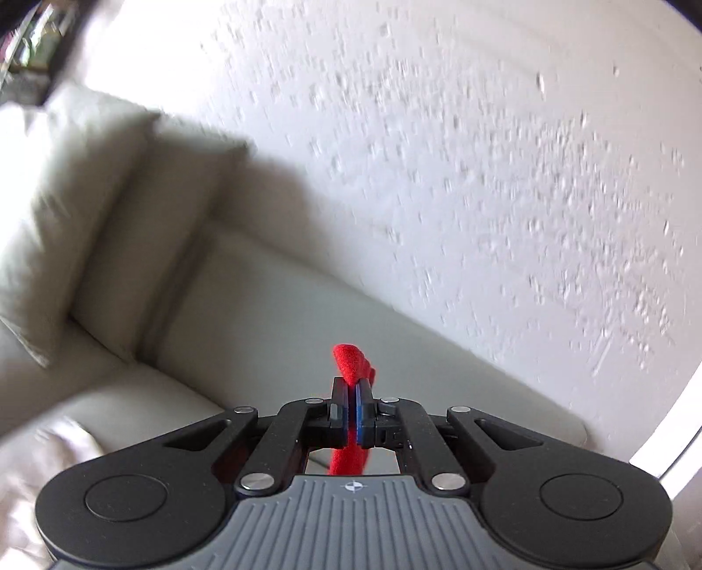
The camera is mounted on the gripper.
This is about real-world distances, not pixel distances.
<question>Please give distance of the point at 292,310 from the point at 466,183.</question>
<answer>39.2 centimeters</answer>
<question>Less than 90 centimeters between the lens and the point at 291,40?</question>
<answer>yes</answer>
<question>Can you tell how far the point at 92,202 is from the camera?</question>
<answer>38.4 centimeters</answer>
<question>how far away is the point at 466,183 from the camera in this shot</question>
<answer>54.6 centimeters</answer>
